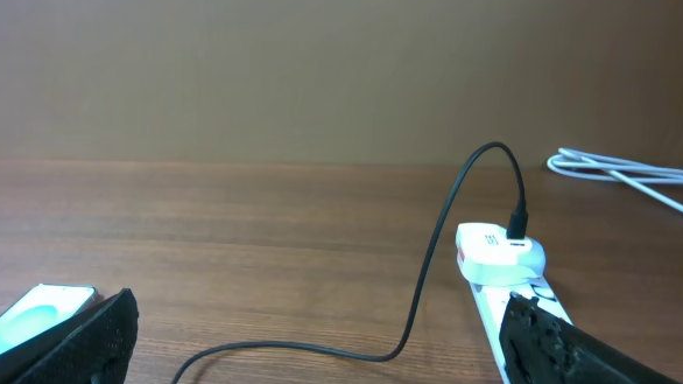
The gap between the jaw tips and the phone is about 36.3cm.
